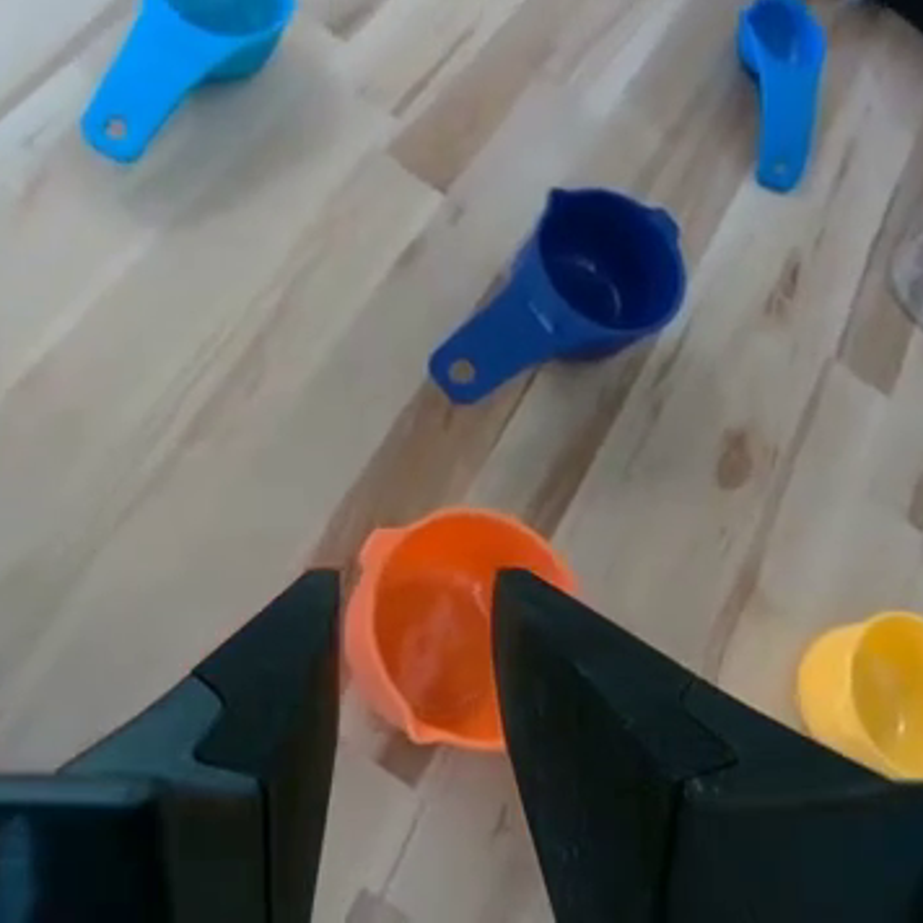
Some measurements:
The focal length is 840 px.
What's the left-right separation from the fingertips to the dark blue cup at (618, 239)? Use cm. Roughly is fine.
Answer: 12 centimeters right.
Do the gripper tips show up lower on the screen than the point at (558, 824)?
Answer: No.
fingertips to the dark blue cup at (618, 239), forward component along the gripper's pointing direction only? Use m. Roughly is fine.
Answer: Around 0.32 meters.
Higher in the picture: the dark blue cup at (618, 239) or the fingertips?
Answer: The dark blue cup at (618, 239).
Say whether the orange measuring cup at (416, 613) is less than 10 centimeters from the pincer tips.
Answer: No.
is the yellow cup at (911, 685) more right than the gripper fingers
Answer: Yes.
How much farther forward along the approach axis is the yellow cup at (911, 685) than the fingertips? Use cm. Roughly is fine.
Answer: Around 23 centimeters.
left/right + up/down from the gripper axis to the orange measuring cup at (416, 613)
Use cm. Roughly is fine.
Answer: 2 centimeters right / 12 centimeters down.
